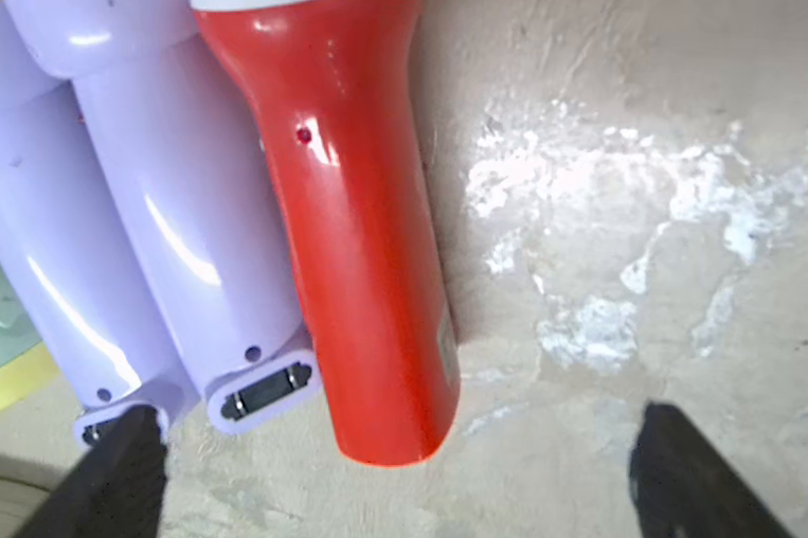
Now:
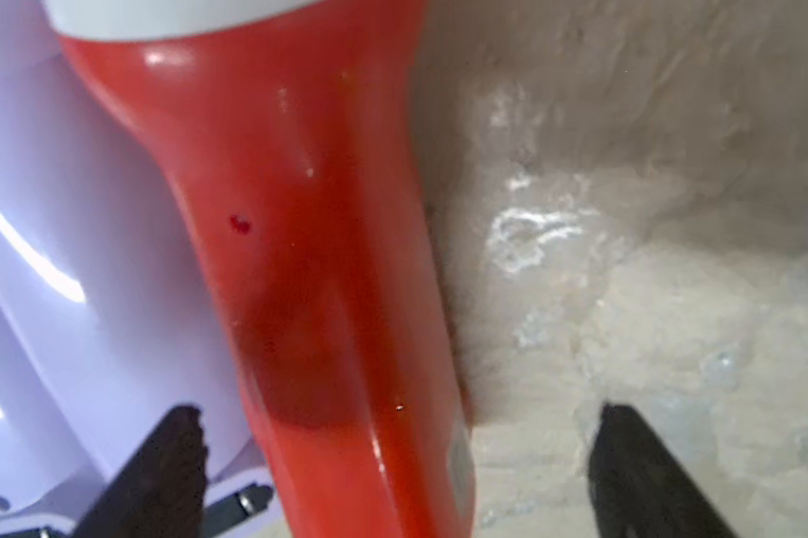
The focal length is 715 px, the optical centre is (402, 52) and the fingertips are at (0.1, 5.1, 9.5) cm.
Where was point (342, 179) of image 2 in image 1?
[369, 117]
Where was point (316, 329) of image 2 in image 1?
[348, 216]
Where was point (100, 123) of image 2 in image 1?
[206, 84]
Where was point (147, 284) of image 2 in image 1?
[227, 206]
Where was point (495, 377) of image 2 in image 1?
[474, 300]
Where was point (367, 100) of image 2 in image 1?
[385, 57]
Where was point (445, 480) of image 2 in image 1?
[435, 352]
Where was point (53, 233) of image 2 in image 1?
[167, 166]
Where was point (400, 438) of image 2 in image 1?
[404, 309]
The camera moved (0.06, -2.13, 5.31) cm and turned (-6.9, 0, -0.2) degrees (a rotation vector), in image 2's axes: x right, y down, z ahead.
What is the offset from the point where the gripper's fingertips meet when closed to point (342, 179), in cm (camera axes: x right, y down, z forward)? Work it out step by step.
In image 1: (369, 117)
Lens distortion: small
Without the rotation = (369, 117) rotated by (6.9, 0, 0.2) degrees = (369, 31)
Parallax in y = 31 - 179 = -148 px
Pixels from centre = 31 - 52 = -21 px
Depth = (focal length * move down - pixels from centre * move ahead) / parallax = (715 * (-2.13) - (-21) * 5.31) / (-148) = (-1522.95 - (-111.51)) / (-148) = -1411.44 / (-148) = 9.5 cm
Right of the camera = (x - centre x) * depth / focal length = (342 - 402) * 9.5 / 715 = -0.8 cm
Down from the camera = (y - centre y) * depth / focal length = (179 - 52) * 9.5 / 715 = 1.7 cm
Offset = (right, down, depth) - fingertips = (-0.8, 1.7, 9.5) - (0.1, 5.1, 9.5) = (-0.9, -3.4, 0.0) cm
Is that point where the fingertips would close? no
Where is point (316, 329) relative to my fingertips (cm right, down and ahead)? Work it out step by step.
In image 1: (348, 216)
Lens distortion: small
Without the rotation = (348, 216) rotated by (6.9, 0, 0.2) degrees = (349, 127)
Parallax in y = 127 - 329 = -202 px
Pixels from centre = 127 - 52 = 75 px
Depth = (focal length * move down - pixels from centre * move ahead) / parallax = (715 * (-2.13) - 75 * 5.31) / (-202) = (-1522.95 - 398.25) / (-202) = -1921.2 / (-202) = 9.5 cm
Right of the camera ≈ -1.1 cm
Down from the camera ≈ 3.4 cm
Offset = (right, down, depth) - fingertips = (-1.1, 3.4, 9.5) - (0.1, 5.1, 9.5) = (-1.2, -1.7, 0.0) cm
Is that point where the fingertips would close? maybe
